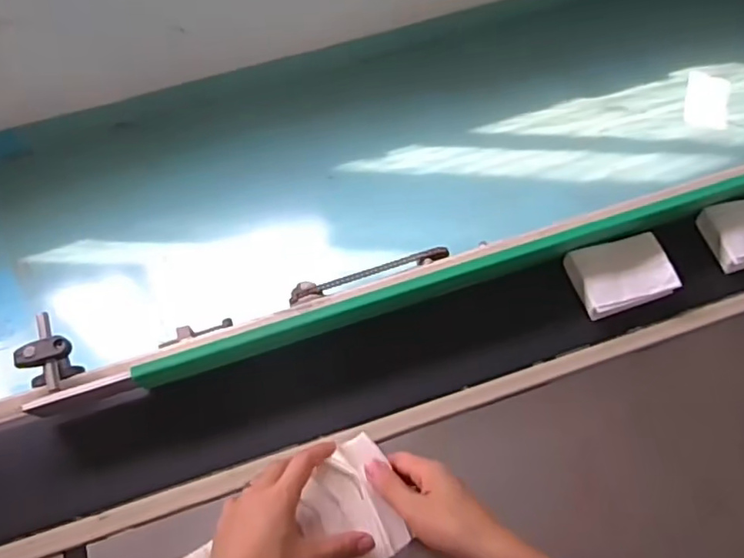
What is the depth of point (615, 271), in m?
0.65
